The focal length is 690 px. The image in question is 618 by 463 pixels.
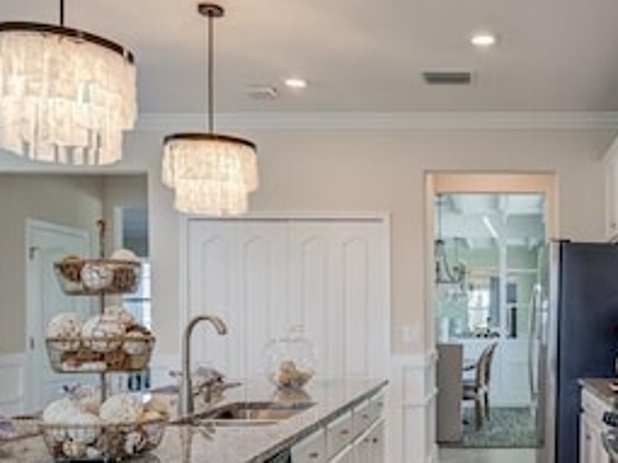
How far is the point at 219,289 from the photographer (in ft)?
18.8

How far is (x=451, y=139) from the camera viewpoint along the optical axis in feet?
17.7

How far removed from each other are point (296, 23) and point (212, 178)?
0.96m

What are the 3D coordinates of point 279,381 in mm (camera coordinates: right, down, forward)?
(-130, 731, 3414)

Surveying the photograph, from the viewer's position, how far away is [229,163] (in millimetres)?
3725

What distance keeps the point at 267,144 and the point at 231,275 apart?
1.06 metres

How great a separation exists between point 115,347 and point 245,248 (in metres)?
3.74

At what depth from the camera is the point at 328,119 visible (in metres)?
5.60

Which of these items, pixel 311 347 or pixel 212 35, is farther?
pixel 212 35

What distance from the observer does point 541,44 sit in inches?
152

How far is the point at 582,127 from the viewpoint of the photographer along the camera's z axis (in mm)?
5104

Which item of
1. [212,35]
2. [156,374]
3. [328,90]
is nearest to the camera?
[212,35]

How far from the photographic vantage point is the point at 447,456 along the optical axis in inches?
242

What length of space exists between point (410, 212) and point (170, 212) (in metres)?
1.86

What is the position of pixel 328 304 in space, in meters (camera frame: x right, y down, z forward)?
(0.17, 0.58, 5.52)

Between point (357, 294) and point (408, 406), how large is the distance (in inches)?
37.8

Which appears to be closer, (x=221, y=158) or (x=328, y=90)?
(x=221, y=158)

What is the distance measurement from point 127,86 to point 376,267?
3.01 meters

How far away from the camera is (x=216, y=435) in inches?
91.0

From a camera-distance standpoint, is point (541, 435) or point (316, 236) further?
point (316, 236)

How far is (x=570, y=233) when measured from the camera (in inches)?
199

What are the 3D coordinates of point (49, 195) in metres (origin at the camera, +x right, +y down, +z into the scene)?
(-2.25, -0.26, 7.25)

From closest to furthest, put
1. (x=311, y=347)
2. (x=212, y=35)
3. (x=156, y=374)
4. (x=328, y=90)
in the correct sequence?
(x=311, y=347) → (x=212, y=35) → (x=328, y=90) → (x=156, y=374)
